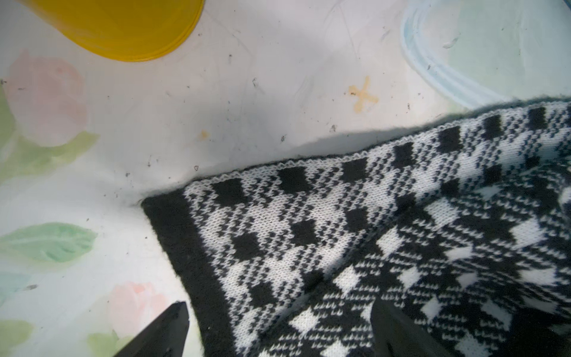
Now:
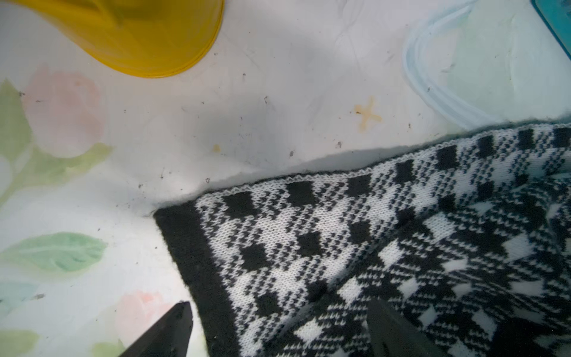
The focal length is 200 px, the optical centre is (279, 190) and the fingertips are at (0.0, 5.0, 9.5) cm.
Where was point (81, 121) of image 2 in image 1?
[65, 109]
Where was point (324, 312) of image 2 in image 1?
[320, 301]
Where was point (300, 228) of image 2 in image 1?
[294, 217]
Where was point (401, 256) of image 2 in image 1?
[401, 244]
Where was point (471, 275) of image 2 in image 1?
[477, 264]
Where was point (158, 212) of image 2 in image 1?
[146, 201]
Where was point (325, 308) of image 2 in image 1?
[321, 297]
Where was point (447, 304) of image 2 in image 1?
[451, 294]
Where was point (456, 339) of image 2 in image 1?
[465, 331]
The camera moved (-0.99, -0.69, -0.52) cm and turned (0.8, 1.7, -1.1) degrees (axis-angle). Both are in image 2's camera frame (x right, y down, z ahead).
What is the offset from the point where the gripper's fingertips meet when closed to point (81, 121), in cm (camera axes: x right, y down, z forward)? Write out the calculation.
Match in image 1: (65, 109)
Lens distortion: small
With the camera's turn undone = (65, 109) rotated by (-0.8, -1.7, 1.1) degrees = (55, 105)
Shift in x = 55 - 81 = -26 px
Pixels from centre = 55 - 279 = -224 px
Depth = (focal length · move right - pixels from centre · move ahead) / shift = (200 · (-0.99) - (-224) · (-0.52)) / (-26) = (-198 - 116.48) / (-26) = -314.48 / (-26) = 12.1 cm
Right of the camera ≈ -12.0 cm
Down from the camera ≈ -3.9 cm
Offset = (right, down, depth) - fingertips = (-12.0, -3.9, 12.1) - (0.0, 5.0, 9.5) = (-12.0, -8.9, 2.6) cm
Between the fingers? no
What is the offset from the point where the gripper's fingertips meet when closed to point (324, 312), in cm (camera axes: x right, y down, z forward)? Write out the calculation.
Match in image 1: (320, 301)
Lens distortion: small
With the camera's turn undone = (320, 301) rotated by (-0.8, -1.7, 1.1) degrees = (312, 305)
Shift in x = 312 - 324 = -12 px
Pixels from centre = 312 - 279 = 33 px
Depth = (focal length · move right - pixels from centre · move ahead) / shift = (200 · (-0.99) - 33 · (-0.52)) / (-12) = (-198 - (-17.16)) / (-12) = -180.84 / (-12) = 15.1 cm
Right of the camera ≈ 3.4 cm
Down from the camera ≈ 8.6 cm
Offset = (right, down, depth) - fingertips = (3.4, 8.6, 15.1) - (0.0, 5.0, 9.5) = (3.4, 3.6, 5.6) cm
Between the fingers? no
